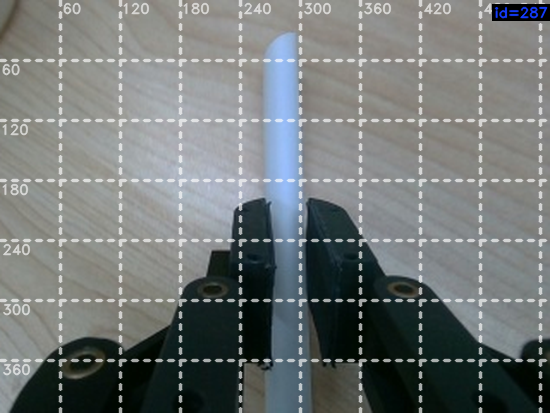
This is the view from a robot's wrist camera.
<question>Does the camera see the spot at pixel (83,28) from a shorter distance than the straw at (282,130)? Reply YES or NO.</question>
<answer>NO</answer>
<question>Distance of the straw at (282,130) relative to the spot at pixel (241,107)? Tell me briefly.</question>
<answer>Around 1.6 inches.</answer>
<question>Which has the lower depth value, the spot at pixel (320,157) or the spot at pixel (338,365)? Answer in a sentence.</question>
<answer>The spot at pixel (338,365) is in front.</answer>
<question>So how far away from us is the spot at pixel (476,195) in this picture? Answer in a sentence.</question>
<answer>It's 4.8 inches away.</answer>
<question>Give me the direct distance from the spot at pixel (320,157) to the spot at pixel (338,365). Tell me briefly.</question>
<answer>Just about 2.6 inches.</answer>
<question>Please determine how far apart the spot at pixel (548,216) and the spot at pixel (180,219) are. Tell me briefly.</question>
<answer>4.6 inches or so.</answer>
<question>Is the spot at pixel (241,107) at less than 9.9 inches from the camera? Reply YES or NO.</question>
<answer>YES</answer>
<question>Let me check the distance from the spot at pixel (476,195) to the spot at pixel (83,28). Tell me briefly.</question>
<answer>Estimated: 6.4 inches.</answer>
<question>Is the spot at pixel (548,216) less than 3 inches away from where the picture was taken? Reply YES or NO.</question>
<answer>NO</answer>
